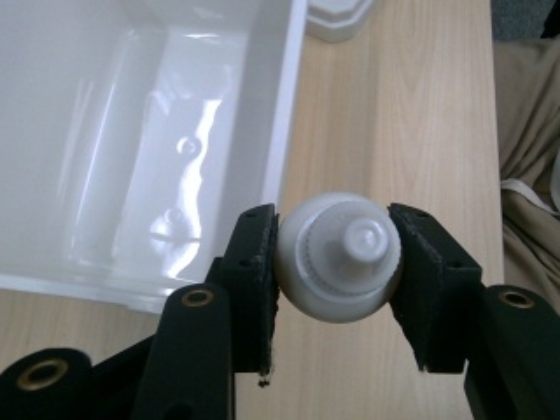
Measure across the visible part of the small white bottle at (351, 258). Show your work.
True size ~ 2.8 cm
Endpoints: (277, 258), (399, 258)
Size in the image = 399 - 277 = 122 px
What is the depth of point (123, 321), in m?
0.277
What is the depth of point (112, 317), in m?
0.278
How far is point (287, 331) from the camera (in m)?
0.273
